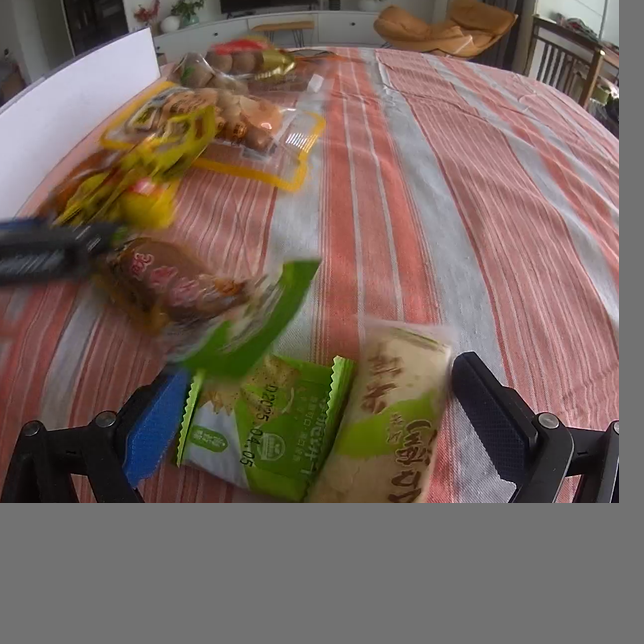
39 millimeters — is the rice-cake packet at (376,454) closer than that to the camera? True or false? False
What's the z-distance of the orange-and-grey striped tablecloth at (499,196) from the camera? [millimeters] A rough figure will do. It's roughly 171 millimeters from the lens.
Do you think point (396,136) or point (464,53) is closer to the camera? That would be point (396,136).
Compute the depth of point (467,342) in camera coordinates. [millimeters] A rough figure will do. 111 millimeters from the camera.
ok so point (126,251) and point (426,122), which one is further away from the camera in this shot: Probably point (426,122).
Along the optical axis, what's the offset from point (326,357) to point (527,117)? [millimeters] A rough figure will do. Point (527,117) sits 158 millimeters further back.
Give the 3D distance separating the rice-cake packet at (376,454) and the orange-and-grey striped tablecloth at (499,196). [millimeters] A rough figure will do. Roughly 173 millimeters.
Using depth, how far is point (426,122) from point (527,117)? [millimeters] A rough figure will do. Estimated: 168 millimeters.
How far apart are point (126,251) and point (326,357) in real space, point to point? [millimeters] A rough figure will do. Roughly 92 millimeters in a straight line.
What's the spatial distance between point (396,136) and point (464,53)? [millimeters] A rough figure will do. Just about 1676 millimeters.
